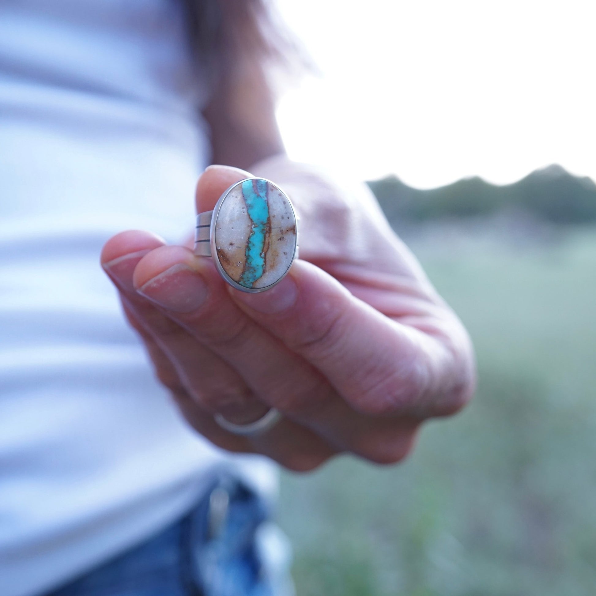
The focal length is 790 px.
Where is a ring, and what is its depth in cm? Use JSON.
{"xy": [250, 234], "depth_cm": 14.2}
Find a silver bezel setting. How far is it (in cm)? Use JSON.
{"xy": [215, 248], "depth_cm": 13.8}
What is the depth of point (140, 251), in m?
0.143
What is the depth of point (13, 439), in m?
0.157
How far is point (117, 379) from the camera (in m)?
0.178
